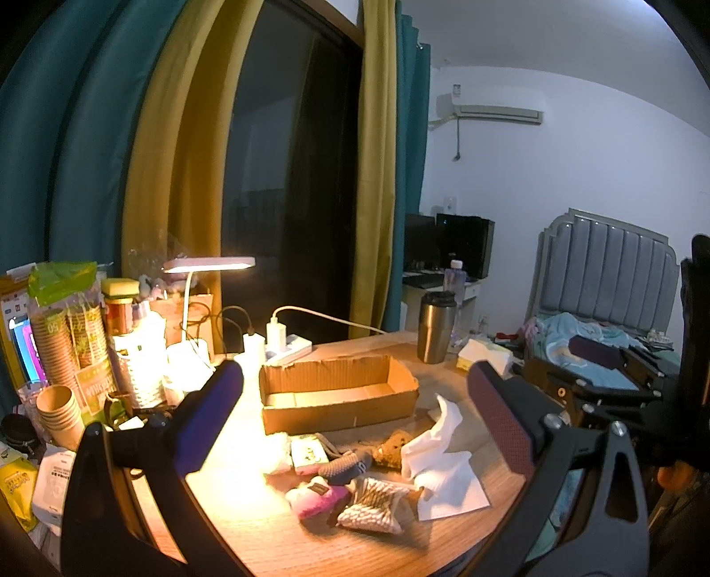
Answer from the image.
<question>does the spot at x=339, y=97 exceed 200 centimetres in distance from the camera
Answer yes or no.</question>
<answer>No.</answer>
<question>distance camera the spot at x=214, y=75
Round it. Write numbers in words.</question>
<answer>Forty-six centimetres.</answer>
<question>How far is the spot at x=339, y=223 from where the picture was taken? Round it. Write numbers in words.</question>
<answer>One hundred thirty centimetres.</answer>
